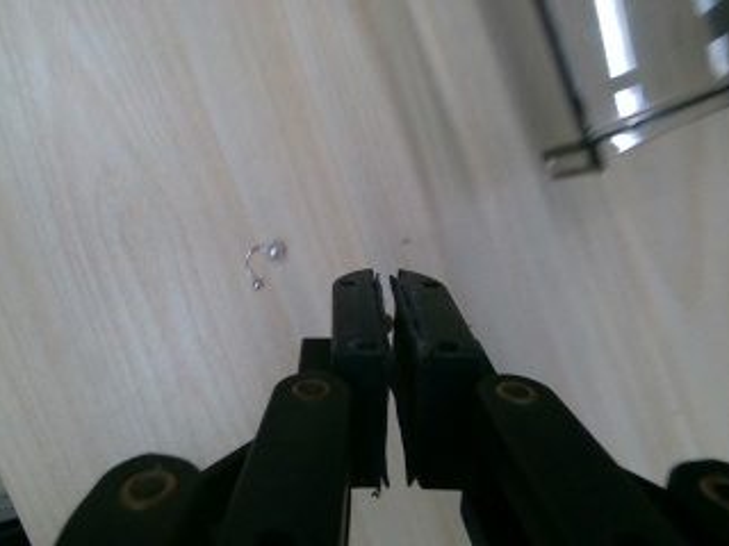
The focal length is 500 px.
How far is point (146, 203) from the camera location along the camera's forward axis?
0.150 meters

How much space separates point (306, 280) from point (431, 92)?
2.82 inches

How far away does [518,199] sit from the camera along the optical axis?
0.164 m

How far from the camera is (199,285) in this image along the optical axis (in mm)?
155

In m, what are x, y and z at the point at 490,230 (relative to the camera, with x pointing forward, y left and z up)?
(0.164, -0.041, 0.014)

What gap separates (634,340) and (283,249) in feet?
0.405

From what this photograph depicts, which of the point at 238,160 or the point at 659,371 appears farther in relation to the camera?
the point at 659,371

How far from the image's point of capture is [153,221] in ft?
0.496

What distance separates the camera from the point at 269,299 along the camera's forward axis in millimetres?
159

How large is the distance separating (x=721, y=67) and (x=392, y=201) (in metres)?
0.115

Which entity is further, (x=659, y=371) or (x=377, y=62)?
(x=659, y=371)

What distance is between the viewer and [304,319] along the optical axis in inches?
6.33

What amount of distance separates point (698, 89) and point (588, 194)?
4.9cm

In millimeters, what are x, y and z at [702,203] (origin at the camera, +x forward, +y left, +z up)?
(172, -113, 23)

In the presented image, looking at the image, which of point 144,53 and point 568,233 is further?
point 568,233

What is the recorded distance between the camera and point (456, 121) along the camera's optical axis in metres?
0.159

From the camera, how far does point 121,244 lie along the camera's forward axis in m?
0.151

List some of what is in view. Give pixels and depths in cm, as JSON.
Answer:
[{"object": "small curved stud", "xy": [276, 249], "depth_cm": 15.6}]
